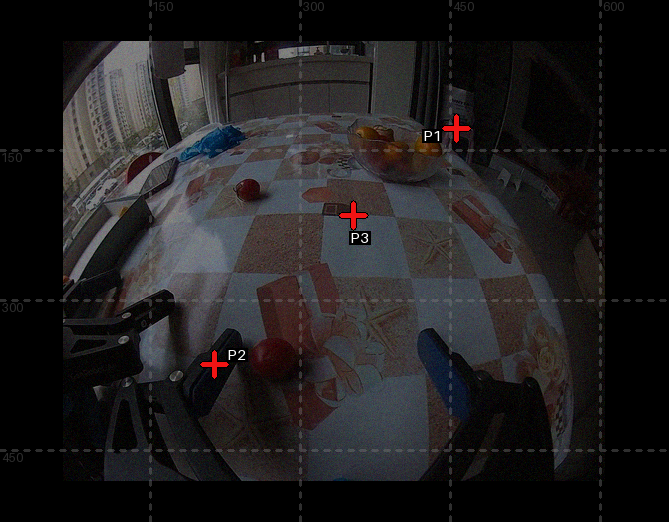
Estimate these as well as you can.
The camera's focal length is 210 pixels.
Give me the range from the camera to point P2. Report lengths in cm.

Roughly 7.5 cm.

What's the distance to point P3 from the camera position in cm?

Roughly 17.9 cm.

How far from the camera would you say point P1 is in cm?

Roughly 105.5 cm.

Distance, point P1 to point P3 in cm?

Roughly 163.8 cm.

